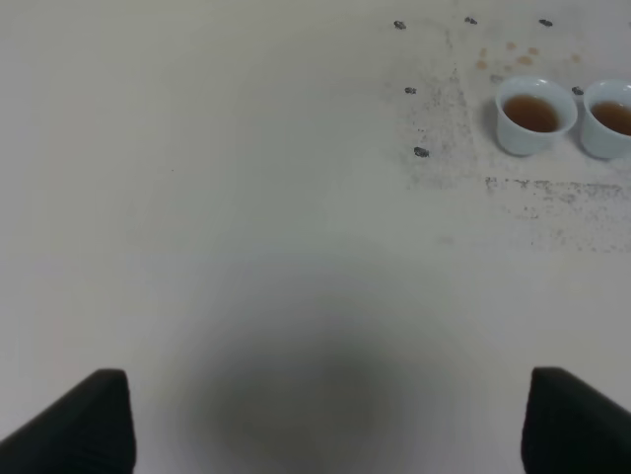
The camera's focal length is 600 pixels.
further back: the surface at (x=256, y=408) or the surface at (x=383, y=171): surface at (x=383, y=171)
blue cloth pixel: Blue cloth not visible
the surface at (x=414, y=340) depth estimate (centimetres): 38
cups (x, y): (x=533, y=113)
